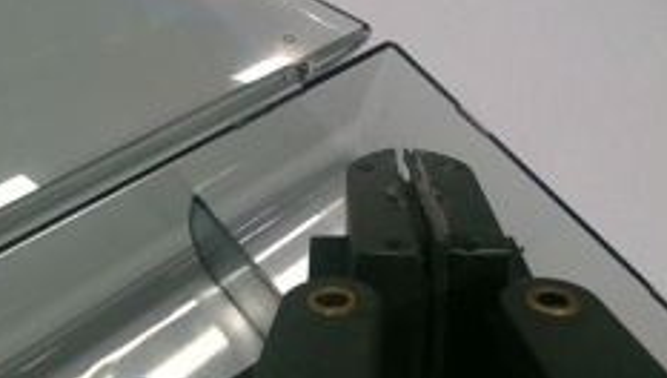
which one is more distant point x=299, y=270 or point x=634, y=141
Point x=634, y=141.
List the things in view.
A clear plastic box with an open lid, a dark gripper and a pale surface are in view.
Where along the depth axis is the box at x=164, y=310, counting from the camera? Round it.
About 15cm.
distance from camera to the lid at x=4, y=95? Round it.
About 17cm.
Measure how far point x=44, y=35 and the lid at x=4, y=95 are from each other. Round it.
About 3cm.
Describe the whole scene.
A dark two-jawed gripper reaches in from the bottom of the view, over a clear plastic container with a hinged lid lying open. The container rests on a plain, pale surface, and bright reflections show on the clear plastic.
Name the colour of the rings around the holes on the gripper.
The rings are a brassy gold colour.
